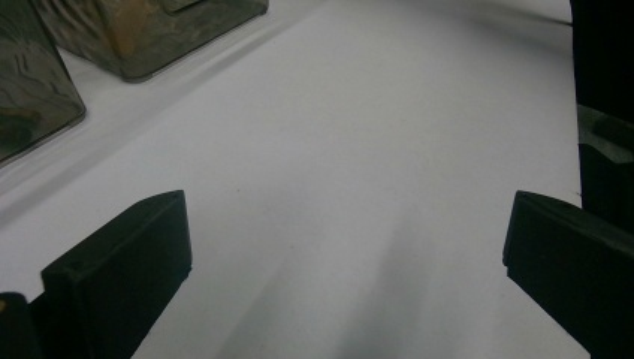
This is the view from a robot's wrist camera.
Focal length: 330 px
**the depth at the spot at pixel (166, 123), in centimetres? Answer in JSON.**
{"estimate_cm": 18.4}

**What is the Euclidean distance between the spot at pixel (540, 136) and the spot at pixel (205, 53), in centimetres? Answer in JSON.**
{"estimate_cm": 24.3}

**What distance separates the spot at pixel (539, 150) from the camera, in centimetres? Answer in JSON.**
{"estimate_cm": 21.2}

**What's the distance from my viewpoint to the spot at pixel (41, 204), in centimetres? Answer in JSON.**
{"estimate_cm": 14.2}

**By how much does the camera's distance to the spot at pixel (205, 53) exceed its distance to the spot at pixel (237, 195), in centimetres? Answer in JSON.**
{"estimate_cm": 7.5}

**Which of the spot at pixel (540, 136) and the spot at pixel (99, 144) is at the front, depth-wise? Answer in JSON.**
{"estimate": "spot at pixel (99, 144)"}

